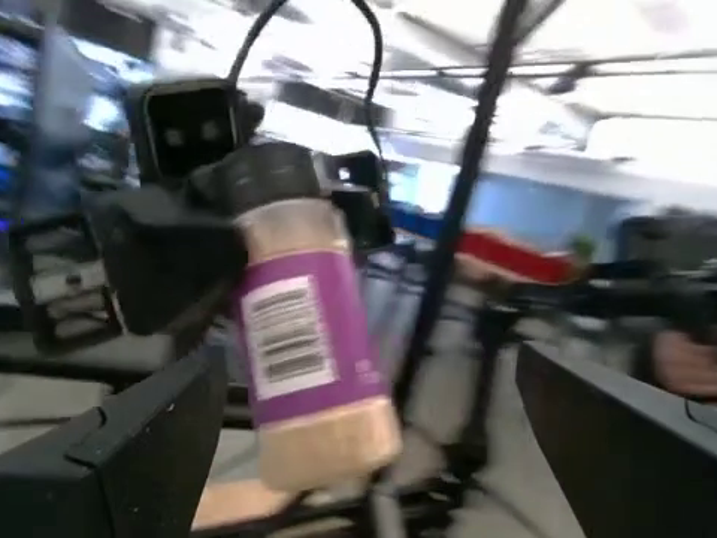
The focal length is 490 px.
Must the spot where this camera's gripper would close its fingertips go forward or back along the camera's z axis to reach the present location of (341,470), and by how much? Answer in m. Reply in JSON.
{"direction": "forward", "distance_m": 0.029}

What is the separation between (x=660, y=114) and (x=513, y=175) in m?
1.219

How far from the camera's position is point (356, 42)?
4272mm

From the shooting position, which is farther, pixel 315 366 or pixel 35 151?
pixel 35 151

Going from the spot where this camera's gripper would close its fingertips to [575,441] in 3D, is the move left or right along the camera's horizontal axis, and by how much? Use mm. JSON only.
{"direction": "right", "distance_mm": 37}

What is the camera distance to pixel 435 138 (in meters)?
4.471

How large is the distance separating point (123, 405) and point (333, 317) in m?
0.084

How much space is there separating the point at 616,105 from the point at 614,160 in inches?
17.93

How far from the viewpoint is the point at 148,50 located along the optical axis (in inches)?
157.79

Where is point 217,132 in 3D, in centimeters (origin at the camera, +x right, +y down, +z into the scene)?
(-7.2, -6.9, 24.2)

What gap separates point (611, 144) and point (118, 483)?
4919 millimetres

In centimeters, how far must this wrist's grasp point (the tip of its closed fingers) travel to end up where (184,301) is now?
9.9

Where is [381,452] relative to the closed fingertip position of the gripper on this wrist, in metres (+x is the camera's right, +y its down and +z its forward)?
(0.005, 0.033, 0.032)

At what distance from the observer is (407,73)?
4.319 m

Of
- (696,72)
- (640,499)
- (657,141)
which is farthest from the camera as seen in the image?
(657,141)

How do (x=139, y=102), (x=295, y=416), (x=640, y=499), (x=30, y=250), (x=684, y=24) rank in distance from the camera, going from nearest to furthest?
(x=640, y=499), (x=295, y=416), (x=30, y=250), (x=139, y=102), (x=684, y=24)

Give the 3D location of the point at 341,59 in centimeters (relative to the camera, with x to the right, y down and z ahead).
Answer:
(-16.0, -186.2, 430.0)

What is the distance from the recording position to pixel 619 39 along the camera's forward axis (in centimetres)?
370.6

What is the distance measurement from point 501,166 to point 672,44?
1.444 metres

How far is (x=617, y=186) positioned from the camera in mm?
4324

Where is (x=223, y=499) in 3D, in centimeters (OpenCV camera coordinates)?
(-22.1, 37.6, 76.6)

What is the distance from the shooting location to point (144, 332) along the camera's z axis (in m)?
0.190

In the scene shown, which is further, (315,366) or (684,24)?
(684,24)

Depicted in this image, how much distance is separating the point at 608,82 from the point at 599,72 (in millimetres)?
142

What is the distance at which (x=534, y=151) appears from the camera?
4398mm

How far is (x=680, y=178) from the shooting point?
13.531 ft

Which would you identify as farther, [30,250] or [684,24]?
[684,24]
